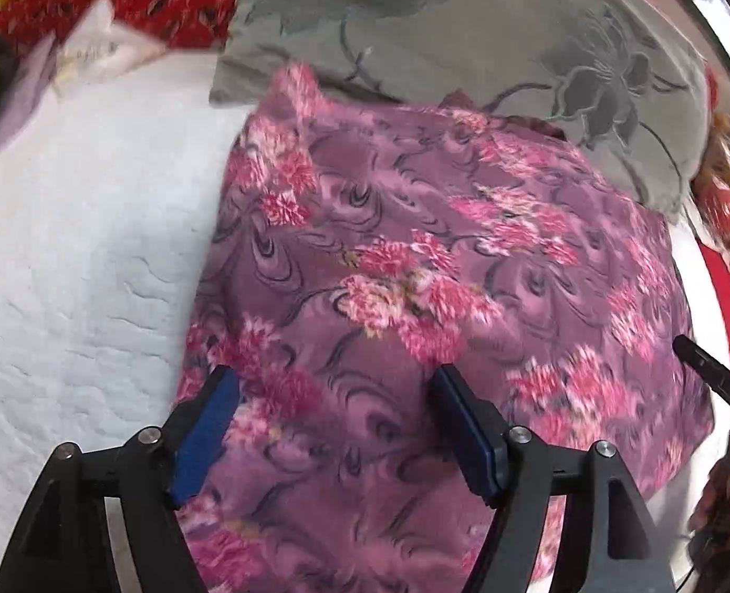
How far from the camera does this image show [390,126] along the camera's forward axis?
18.1 centimetres

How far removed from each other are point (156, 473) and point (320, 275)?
86 mm

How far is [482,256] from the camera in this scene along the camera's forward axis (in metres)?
0.138

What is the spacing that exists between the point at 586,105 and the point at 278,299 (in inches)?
12.67

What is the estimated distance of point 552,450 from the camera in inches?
2.68

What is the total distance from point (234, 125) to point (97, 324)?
16.3 centimetres

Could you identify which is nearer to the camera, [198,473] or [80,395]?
[198,473]

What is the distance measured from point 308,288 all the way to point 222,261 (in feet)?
0.115

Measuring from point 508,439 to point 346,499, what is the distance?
5.1 cm

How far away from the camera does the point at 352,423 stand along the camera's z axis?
9.4 centimetres

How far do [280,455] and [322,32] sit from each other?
0.256 m

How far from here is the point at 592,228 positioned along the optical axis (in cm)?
16.7

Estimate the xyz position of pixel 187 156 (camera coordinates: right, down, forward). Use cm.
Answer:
(-11.3, -9.0, 17.1)

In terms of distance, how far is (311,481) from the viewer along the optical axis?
8.8 centimetres

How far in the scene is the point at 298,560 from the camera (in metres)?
0.073

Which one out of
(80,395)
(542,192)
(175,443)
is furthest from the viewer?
(542,192)

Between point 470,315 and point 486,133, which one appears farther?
point 486,133

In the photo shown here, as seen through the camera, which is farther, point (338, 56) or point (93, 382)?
point (338, 56)

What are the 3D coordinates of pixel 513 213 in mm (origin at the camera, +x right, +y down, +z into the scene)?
(82, -44, 160)

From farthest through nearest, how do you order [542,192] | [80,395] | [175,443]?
1. [542,192]
2. [80,395]
3. [175,443]

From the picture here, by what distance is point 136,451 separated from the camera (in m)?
0.057

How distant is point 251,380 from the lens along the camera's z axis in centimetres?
10.1

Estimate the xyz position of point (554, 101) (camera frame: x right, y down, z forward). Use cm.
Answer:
(17.4, -17.0, 21.3)
